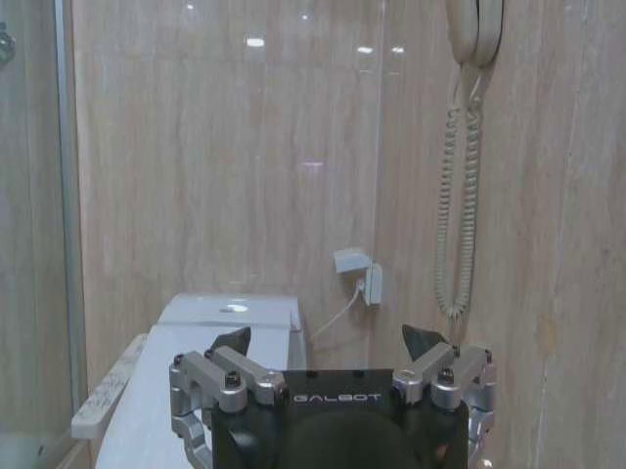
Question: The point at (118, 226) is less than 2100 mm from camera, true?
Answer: yes

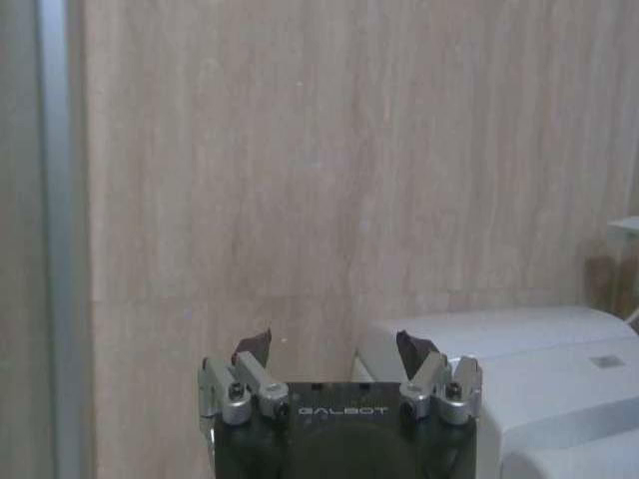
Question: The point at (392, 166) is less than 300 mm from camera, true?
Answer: no

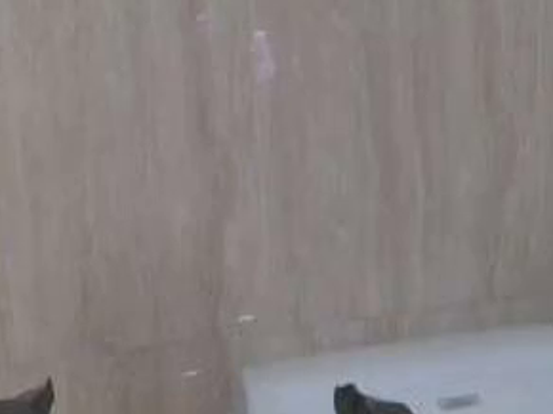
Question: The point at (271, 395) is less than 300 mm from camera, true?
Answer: no

